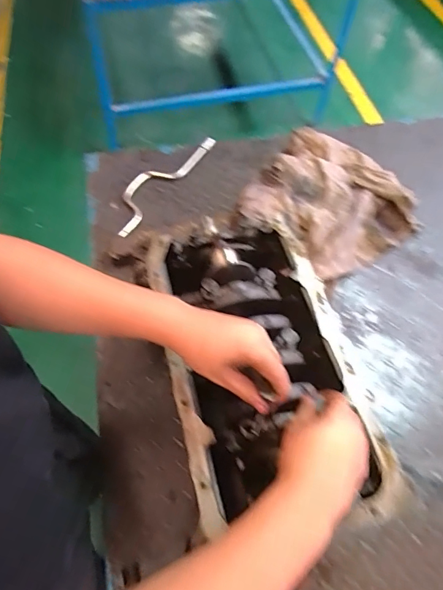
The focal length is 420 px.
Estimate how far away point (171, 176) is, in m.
1.04
